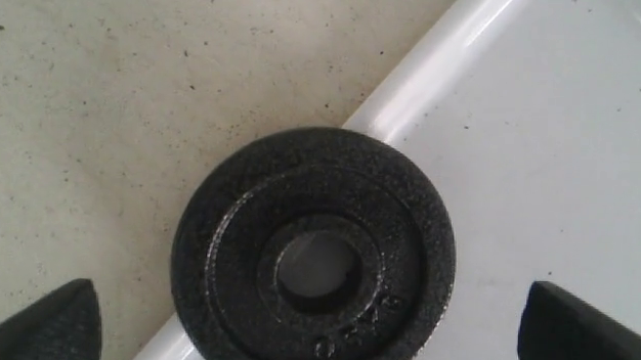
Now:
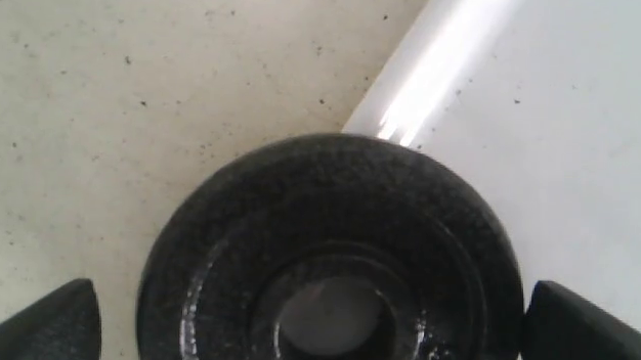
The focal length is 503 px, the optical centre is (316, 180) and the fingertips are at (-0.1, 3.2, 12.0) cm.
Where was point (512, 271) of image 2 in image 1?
[449, 244]
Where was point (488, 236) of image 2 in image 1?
[436, 216]
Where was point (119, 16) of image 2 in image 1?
[185, 20]
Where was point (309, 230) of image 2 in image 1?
[312, 194]
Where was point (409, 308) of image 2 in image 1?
[373, 262]
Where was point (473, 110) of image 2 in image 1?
[435, 129]
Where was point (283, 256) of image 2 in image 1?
[290, 210]
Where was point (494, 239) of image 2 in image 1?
[439, 219]
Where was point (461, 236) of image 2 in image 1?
[417, 214]
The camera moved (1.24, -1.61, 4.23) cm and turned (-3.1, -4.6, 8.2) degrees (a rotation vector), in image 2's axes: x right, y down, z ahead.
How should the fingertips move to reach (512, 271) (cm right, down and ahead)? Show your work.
Same point in image 1: (449, 244)
Lens distortion: small
With the camera's turn undone = (449, 244) rotated by (3.1, 4.6, -8.2) degrees = (498, 195)
Disparity in y = 195 - 271 = -76 px
Pixels from centre = 195 - 180 = 15 px
Depth = (focal length * move down - pixels from centre * move ahead) / disparity = (503 * (-1.61) - 15 * 4.23) / (-76) = (-809.83 - 63.45) / (-76) = -873.28 / (-76) = 11.5 cm
Right of the camera = (x - centre x) * depth / focal length = (512 - 316) * 11.5 / 503 = 4.5 cm
Down from the camera = (y - centre y) * depth / focal length = (271 - 180) * 11.5 / 503 = 2.1 cm
From the fingertips = (right, down, depth) - fingertips = (4.5, 2.1, 11.5) - (-0.1, 3.2, 12.0) = (4.6, -1.1, -0.5) cm
Is that point where the fingertips would close? maybe
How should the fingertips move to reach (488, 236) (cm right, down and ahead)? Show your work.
Same point in image 1: (436, 216)
Lens distortion: small
With the camera's turn undone = (436, 216) rotated by (3.1, 4.6, -8.2) degrees = (481, 169)
Disparity in y = 169 - 236 = -67 px
Pixels from centre = 169 - 180 = -11 px
Depth = (focal length * move down - pixels from centre * move ahead) / disparity = (503 * (-1.61) - (-11) * 4.23) / (-67) = (-809.83 - (-46.53)) / (-67) = -763.3 / (-67) = 11.4 cm
Right of the camera = (x - centre x) * depth / focal length = (488 - 316) * 11.4 / 503 = 3.9 cm
Down from the camera = (y - centre y) * depth / focal length = (236 - 180) * 11.4 / 503 = 1.3 cm
From the fingertips = (right, down, depth) - fingertips = (3.9, 1.3, 11.4) - (-0.1, 3.2, 12.0) = (4.0, -1.9, -0.6) cm
Is that point where the fingertips would close? no
